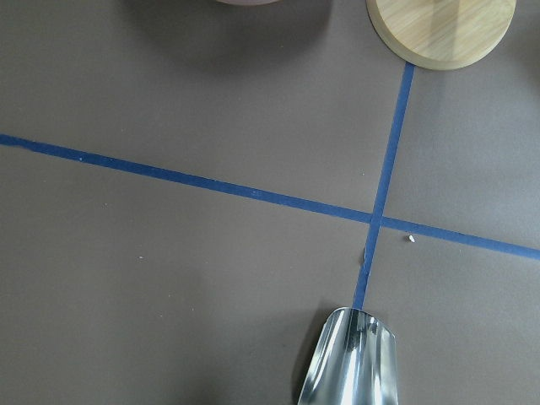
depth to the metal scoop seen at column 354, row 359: 36.4 centimeters
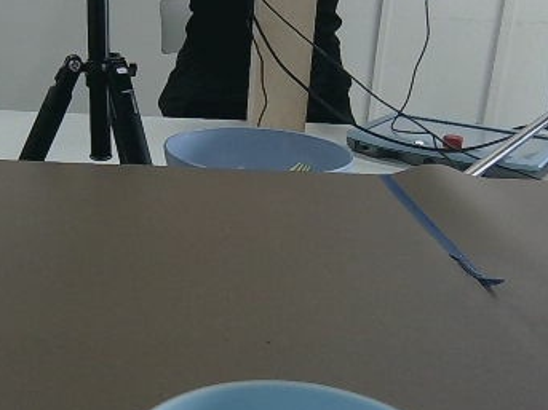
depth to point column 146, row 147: 70.4 centimeters
